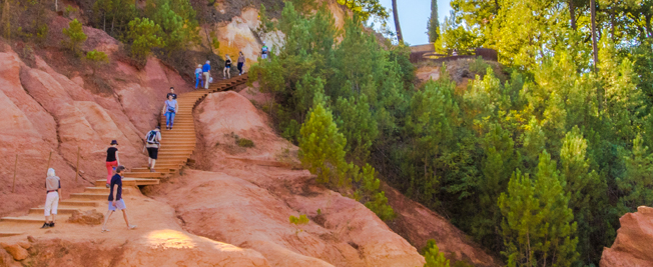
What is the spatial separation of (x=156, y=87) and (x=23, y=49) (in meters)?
6.24

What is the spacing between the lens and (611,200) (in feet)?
87.5

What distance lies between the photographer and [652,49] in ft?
125

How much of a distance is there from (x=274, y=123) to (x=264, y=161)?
14.6ft

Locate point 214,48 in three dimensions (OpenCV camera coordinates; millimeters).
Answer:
(-6548, -5077, 36476)

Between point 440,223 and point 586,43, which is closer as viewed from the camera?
point 440,223

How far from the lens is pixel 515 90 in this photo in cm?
3049

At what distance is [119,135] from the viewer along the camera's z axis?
2156 centimetres

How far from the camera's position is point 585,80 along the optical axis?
96.3ft

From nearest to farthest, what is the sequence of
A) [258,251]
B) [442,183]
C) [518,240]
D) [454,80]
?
[258,251], [518,240], [442,183], [454,80]

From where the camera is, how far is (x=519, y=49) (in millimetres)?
38397

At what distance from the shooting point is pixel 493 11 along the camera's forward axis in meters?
45.7

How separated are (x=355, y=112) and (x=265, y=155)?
395 cm

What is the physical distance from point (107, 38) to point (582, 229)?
22.0m

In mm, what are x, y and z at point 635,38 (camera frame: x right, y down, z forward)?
(20028, -6188, 39580)

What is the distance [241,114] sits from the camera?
24.7 m

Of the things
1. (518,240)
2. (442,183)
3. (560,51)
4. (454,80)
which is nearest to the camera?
(518,240)

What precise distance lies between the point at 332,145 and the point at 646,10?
2743cm

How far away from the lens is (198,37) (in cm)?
3300

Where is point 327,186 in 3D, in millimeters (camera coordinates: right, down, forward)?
(49, 1717, 20349)

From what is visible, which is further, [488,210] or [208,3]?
[208,3]

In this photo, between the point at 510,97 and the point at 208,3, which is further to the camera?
the point at 208,3

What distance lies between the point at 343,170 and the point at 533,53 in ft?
71.2
